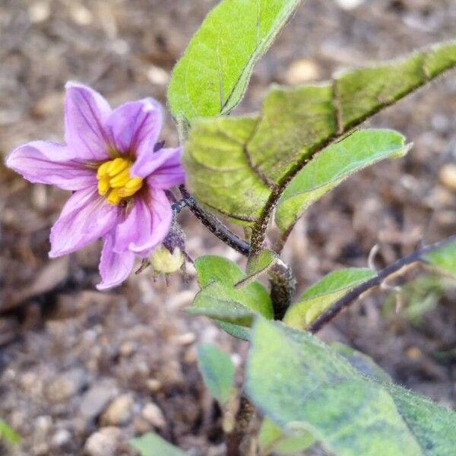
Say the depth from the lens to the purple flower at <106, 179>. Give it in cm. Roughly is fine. 24
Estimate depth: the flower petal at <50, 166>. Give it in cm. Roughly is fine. 24
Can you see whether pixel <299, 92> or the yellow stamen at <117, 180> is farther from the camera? yellow stamen at <117, 180>
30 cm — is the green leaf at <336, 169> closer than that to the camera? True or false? true
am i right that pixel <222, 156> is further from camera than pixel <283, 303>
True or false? false
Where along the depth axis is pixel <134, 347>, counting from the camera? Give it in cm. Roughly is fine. 36
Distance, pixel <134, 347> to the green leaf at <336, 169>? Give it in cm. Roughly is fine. 14
